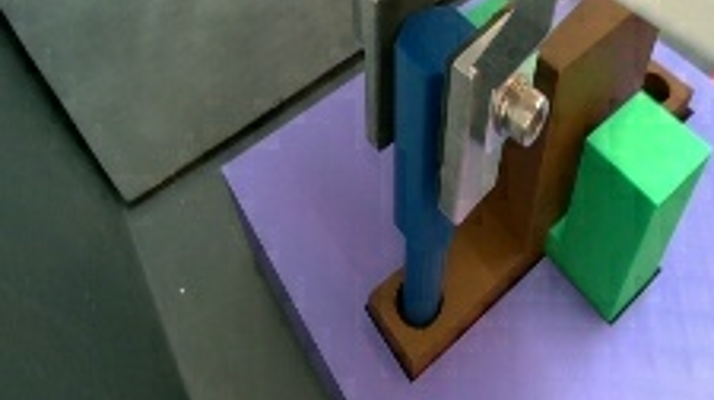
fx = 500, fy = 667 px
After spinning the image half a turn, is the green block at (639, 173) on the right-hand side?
No

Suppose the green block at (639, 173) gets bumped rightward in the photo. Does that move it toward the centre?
No

